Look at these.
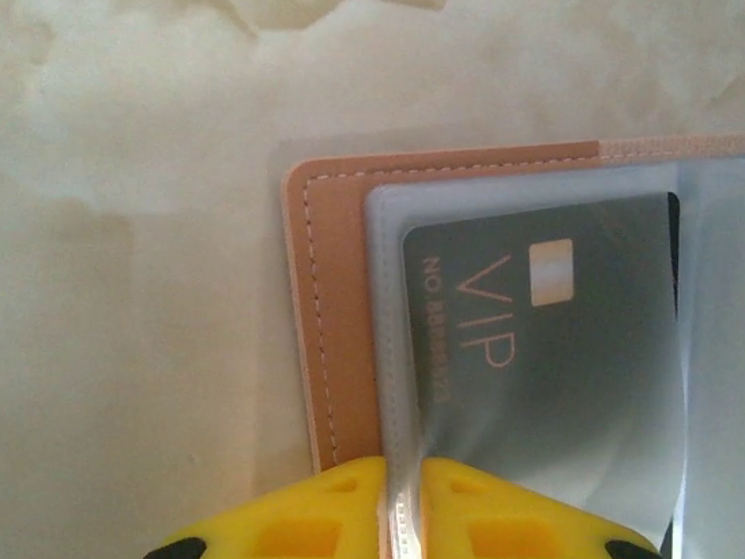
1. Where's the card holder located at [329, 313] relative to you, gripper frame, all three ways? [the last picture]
1.2 cm left, 3.0 cm up and 0.8 cm forward.
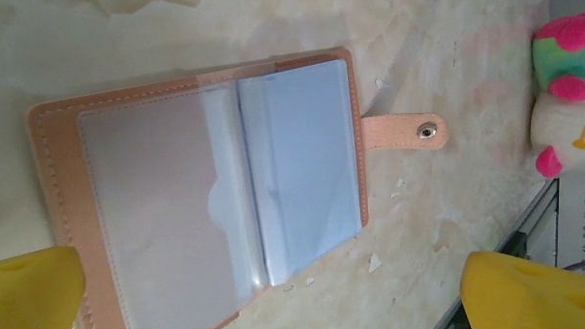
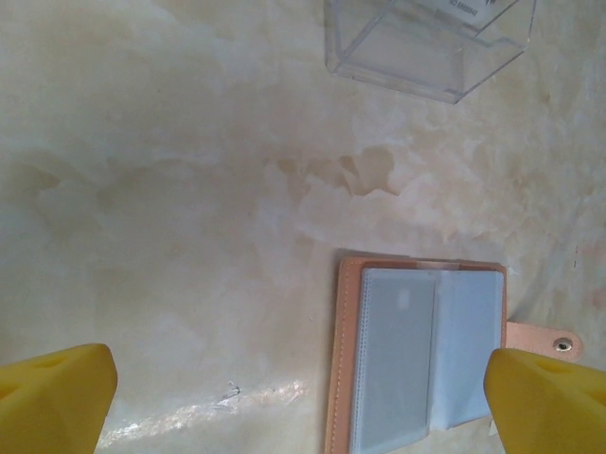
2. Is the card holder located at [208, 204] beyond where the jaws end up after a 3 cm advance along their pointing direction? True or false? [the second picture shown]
True.
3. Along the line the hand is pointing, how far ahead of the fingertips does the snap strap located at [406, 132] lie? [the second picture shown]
13.2 cm.
